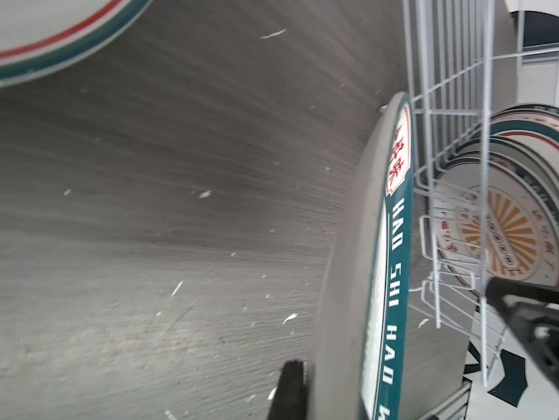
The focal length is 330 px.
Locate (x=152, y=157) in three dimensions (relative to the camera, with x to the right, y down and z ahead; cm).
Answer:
(-6.9, -2.8, 19.1)

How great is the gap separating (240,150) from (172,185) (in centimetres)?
5.2

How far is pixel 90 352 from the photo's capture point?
0.187 m

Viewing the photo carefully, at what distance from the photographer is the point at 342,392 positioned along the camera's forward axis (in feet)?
0.220

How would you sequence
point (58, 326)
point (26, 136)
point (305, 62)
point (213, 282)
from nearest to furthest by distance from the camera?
point (26, 136) < point (58, 326) < point (213, 282) < point (305, 62)

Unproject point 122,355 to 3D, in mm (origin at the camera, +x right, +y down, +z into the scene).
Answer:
(-86, 76, 199)

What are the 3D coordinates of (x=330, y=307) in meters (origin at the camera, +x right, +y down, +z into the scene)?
(0.012, 0.021, 0.076)

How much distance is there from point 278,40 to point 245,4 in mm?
33

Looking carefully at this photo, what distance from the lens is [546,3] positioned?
1.910 ft

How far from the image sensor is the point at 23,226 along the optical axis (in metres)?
0.160

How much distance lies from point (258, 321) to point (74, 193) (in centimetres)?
15.4

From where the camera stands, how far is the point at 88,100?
0.167 metres

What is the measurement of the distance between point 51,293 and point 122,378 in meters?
0.063

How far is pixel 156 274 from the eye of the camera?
0.668 feet

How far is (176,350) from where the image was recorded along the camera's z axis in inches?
8.68

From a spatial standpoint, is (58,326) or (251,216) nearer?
(58,326)

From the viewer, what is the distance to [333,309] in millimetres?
75

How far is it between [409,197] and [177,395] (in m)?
0.187

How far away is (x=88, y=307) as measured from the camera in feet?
0.600

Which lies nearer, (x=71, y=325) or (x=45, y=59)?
(x=45, y=59)

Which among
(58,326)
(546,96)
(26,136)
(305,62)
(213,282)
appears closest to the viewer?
(26,136)

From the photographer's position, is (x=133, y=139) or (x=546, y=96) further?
(x=546, y=96)

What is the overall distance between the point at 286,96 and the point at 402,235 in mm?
135
